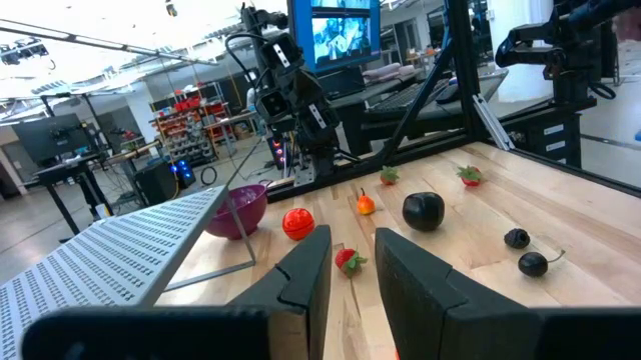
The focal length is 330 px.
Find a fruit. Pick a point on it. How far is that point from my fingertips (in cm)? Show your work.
Where the fingertips would meet: pixel (353, 239), depth ≈ 11.0 cm
Fruit: pixel (424, 204), depth ≈ 46.2 cm
Forward = object depth − fingertip depth = 46.2 − 11.0 = 35.2 cm
Right of the fingertips ≈ 13.4 cm
Down from the fingertips ≈ 1.2 cm
Distance = √(forward² + right² + down²) = √(35.2² + 13.4² + 1.2²) = 37.7 cm
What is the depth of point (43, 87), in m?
4.04
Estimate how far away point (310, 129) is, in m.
0.73
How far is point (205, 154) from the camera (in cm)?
436.7
